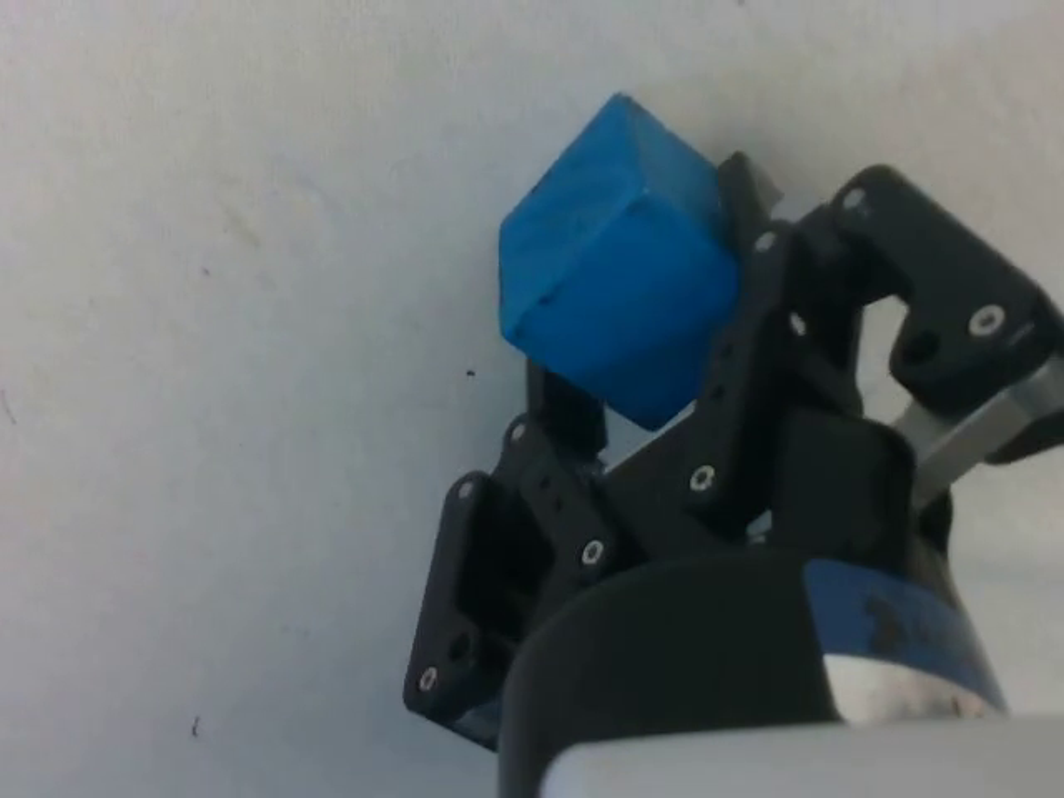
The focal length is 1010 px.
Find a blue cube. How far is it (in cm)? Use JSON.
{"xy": [617, 265], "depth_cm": 22.0}
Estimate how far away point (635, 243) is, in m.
0.22
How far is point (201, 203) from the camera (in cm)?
26.1
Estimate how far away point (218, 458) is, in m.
0.32
